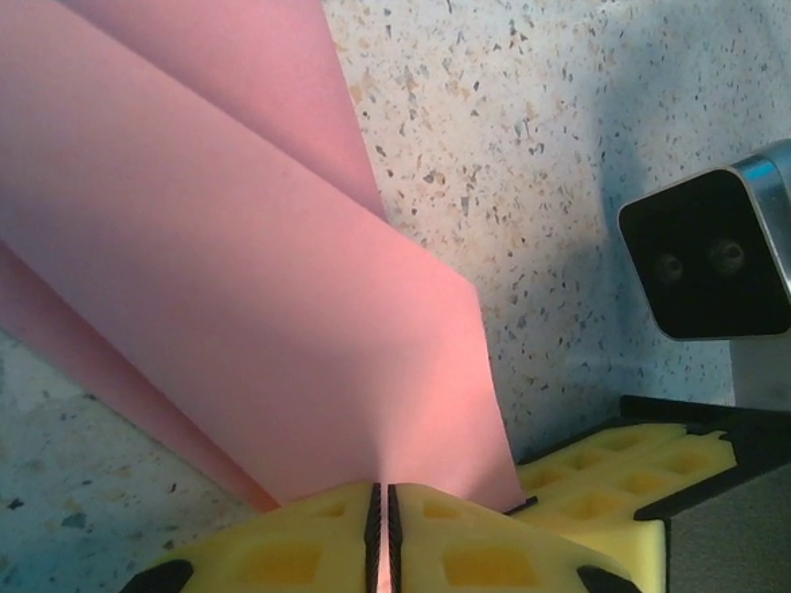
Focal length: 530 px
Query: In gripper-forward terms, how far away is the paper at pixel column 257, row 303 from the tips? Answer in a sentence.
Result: For the fingertips to be even with the paper at pixel column 257, row 303, the arm must advance 9 mm.
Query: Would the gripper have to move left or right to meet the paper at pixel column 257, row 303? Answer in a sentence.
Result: The lateral correction needed for the paper at pixel column 257, row 303 is to the left.
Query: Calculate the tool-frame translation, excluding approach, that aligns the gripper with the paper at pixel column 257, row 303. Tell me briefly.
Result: You'd move 21 mm left and 36 mm up.
